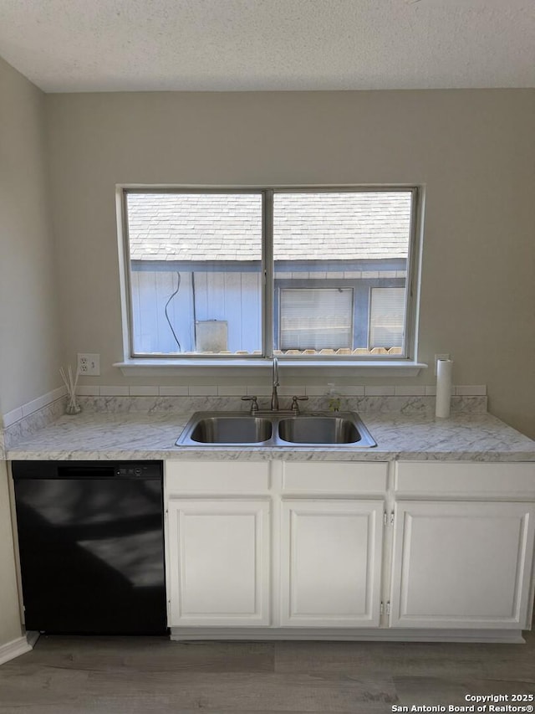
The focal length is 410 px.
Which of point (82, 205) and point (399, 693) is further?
point (82, 205)

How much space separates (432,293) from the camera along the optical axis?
2.22 m

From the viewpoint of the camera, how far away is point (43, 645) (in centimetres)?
188

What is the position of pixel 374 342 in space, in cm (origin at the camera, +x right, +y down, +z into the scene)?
(61, -8, 235)

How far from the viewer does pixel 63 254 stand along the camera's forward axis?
221 cm

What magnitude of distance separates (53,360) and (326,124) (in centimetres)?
188

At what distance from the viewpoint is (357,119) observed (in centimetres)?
210

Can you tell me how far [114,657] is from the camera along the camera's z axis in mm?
1814

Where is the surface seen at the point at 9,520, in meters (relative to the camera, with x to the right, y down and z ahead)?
(-1.13, 0.71, 1.80)

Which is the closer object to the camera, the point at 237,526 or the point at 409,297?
the point at 237,526

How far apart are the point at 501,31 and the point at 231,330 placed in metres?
1.74

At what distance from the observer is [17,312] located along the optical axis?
74.7 inches

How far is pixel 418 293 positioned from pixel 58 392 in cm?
202

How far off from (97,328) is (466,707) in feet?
7.84

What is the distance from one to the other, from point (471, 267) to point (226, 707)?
2297 mm

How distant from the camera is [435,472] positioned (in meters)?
1.75

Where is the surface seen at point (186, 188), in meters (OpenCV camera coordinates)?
(-0.44, -0.91, 2.23)

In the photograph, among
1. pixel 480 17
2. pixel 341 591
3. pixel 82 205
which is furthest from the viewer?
pixel 82 205

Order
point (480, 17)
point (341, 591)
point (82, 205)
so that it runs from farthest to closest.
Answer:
point (82, 205), point (341, 591), point (480, 17)

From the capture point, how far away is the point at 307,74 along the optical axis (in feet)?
6.27

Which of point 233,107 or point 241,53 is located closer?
point 241,53

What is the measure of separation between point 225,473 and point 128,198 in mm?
1556

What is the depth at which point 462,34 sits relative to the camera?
162 cm
